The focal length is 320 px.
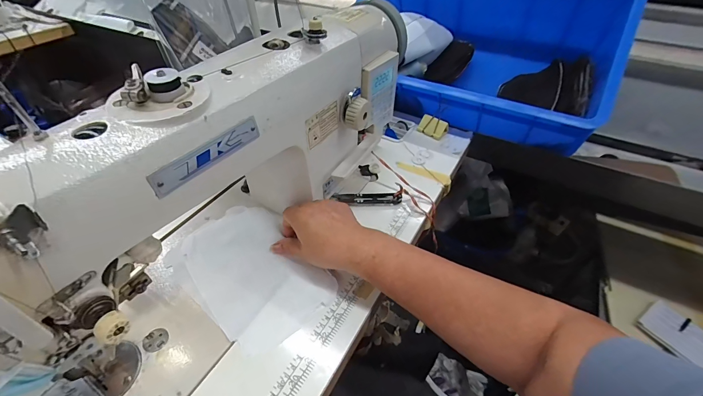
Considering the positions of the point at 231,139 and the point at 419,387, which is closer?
the point at 231,139

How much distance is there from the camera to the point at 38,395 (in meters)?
0.306

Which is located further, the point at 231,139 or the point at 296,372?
the point at 296,372

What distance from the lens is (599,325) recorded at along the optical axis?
28.1 centimetres

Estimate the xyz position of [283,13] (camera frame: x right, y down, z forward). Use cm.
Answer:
(-23.5, -63.3, 111.3)

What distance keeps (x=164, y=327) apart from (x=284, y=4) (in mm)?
1093

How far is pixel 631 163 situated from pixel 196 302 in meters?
0.844

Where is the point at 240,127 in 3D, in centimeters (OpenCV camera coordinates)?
(-9.9, -6.2, 28.9)

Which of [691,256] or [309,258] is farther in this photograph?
[691,256]

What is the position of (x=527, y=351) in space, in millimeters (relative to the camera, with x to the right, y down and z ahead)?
(155, 135, 285)

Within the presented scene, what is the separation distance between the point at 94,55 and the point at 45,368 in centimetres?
170.4

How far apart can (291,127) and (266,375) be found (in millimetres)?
252

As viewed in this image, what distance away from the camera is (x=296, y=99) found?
342 mm

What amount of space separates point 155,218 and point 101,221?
36mm

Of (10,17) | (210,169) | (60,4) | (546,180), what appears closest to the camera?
(210,169)

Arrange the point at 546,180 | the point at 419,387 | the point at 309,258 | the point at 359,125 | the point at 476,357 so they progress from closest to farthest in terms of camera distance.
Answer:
the point at 476,357
the point at 309,258
the point at 359,125
the point at 419,387
the point at 546,180

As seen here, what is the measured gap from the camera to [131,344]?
338mm

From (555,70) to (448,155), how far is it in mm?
326

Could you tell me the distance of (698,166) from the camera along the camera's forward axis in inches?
25.03

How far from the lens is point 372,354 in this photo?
0.511 metres

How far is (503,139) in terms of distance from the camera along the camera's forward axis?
2.054 ft

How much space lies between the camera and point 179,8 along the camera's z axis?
57.5 cm

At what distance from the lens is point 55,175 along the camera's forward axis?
19.5cm
